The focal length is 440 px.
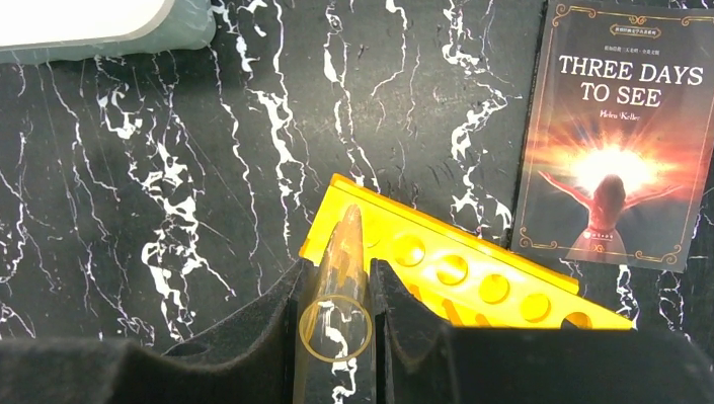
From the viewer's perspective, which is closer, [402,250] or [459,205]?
[402,250]

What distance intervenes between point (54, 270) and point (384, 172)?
0.311 metres

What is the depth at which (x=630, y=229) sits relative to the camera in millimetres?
365

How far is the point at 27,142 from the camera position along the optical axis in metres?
0.383

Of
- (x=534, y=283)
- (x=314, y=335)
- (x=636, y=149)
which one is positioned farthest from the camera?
(x=636, y=149)

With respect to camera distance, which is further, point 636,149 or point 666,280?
point 666,280

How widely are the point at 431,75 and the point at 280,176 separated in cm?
15.4

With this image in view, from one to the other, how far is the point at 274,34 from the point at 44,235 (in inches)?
10.69

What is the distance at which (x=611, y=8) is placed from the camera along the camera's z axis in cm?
35.0

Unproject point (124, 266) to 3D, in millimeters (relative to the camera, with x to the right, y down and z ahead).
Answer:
(-209, 58, 394)

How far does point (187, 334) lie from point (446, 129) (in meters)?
0.296

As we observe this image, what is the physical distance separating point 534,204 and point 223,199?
0.878 feet

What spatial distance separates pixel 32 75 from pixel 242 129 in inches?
7.20

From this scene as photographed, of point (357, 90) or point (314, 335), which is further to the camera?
point (357, 90)

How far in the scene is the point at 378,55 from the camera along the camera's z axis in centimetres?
36.7

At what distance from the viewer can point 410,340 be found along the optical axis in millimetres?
78

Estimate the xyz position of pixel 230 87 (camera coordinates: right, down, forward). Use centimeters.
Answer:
(-10.6, -9.6, 37.3)

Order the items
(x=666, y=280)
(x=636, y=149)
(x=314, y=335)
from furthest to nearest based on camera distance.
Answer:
1. (x=666, y=280)
2. (x=636, y=149)
3. (x=314, y=335)

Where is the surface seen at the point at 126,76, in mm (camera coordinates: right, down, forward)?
(-194, -106, 374)

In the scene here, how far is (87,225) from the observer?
1.280ft

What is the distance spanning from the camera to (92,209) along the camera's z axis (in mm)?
388

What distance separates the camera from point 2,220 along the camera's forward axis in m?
0.391

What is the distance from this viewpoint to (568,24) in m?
0.352
